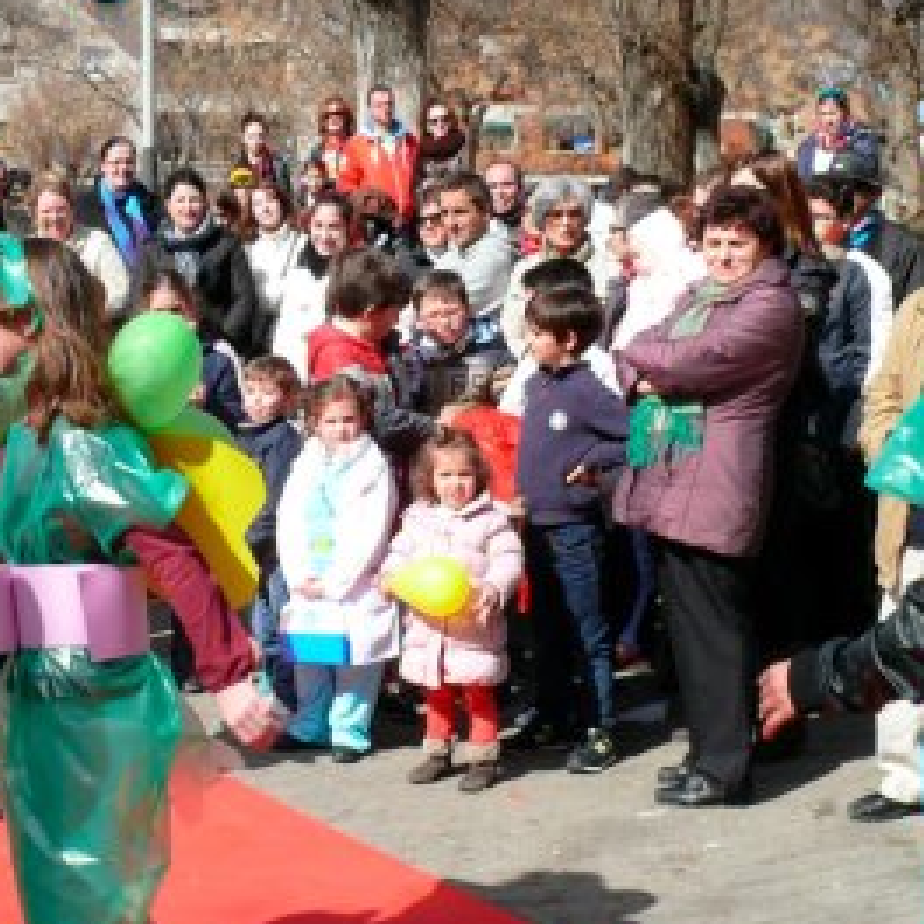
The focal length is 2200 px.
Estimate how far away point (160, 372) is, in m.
4.504
